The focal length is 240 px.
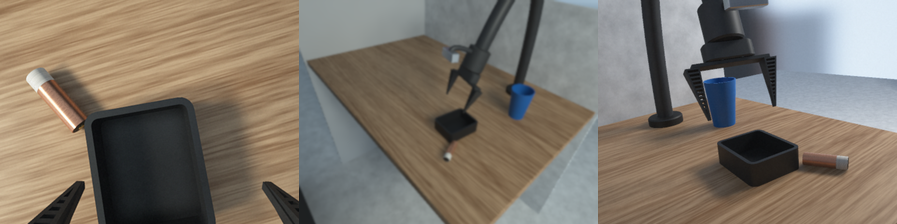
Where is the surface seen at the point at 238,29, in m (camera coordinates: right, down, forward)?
(0.092, -0.086, 0.252)

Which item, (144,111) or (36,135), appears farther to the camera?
(36,135)

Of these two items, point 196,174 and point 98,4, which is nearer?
point 196,174

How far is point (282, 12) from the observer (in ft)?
0.824

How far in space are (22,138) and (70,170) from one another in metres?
0.059

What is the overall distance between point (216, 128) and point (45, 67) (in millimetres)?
187

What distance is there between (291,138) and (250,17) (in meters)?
0.129

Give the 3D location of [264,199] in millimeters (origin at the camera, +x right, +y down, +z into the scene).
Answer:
(112, 84, 236)

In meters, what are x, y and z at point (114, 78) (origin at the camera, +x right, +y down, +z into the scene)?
(-0.036, -0.034, 0.253)

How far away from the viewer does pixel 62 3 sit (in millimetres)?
263

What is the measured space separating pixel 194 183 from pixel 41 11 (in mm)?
240

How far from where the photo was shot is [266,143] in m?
0.241

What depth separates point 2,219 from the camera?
0.246 metres

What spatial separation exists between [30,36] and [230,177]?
253mm

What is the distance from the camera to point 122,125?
0.805 ft

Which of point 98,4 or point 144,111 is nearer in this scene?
point 144,111

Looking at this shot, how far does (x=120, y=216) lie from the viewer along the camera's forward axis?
238 mm

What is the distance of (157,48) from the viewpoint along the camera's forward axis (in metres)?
0.254

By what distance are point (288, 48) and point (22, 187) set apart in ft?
0.995

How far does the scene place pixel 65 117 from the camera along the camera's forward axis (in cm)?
23.1

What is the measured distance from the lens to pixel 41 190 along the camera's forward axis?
0.246 m
